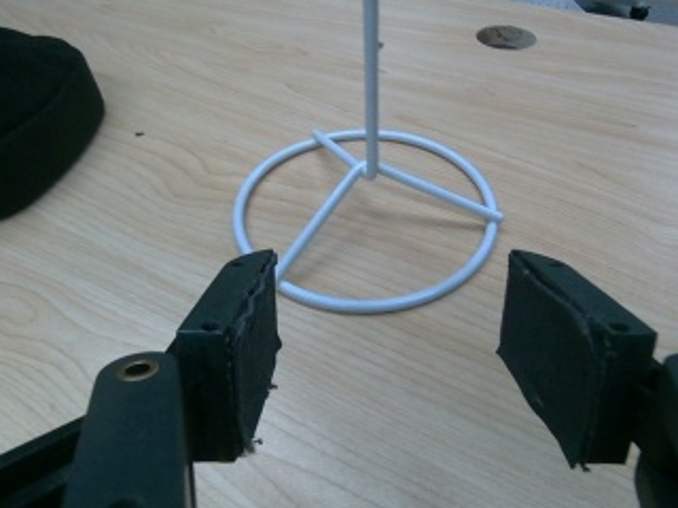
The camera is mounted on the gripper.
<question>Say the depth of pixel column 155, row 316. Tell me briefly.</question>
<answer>About 0.202 m from the camera.</answer>
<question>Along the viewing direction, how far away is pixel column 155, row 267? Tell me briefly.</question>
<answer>0.221 m from the camera.</answer>
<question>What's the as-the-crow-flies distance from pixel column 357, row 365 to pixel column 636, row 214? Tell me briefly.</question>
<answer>Just about 0.166 m.</answer>
